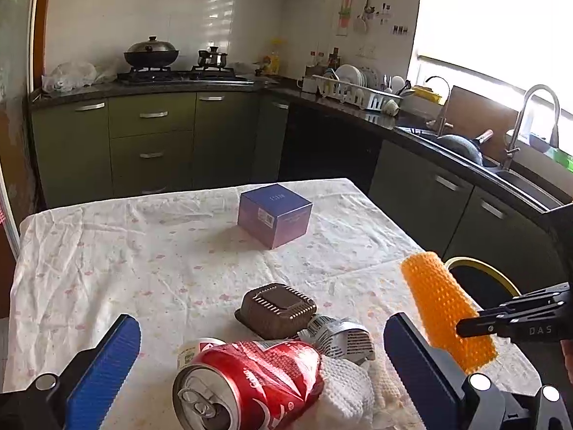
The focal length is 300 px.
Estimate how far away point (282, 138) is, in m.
1.57
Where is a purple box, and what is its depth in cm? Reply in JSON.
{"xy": [273, 215], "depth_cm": 40.4}
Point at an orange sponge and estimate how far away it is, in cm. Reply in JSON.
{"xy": [441, 301], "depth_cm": 25.6}
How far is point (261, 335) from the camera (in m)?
0.28
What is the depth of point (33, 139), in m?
1.12
